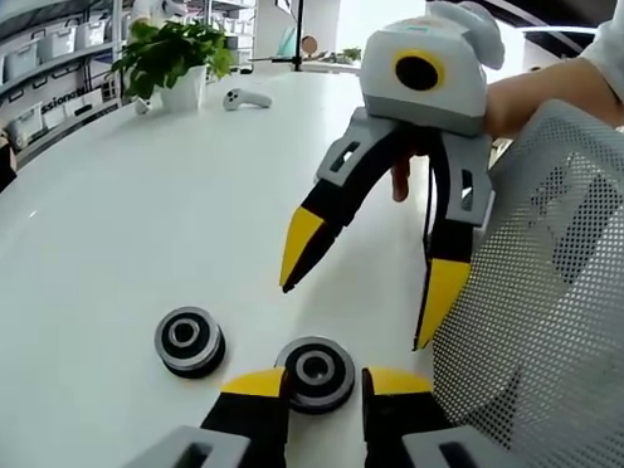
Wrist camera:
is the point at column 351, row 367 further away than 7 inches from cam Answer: nope
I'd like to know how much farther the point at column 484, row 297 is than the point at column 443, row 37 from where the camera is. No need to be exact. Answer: The point at column 484, row 297 is 3 inches farther back.
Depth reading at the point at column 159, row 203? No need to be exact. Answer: Roughly 11 inches.
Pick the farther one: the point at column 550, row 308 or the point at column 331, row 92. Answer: I think the point at column 331, row 92.
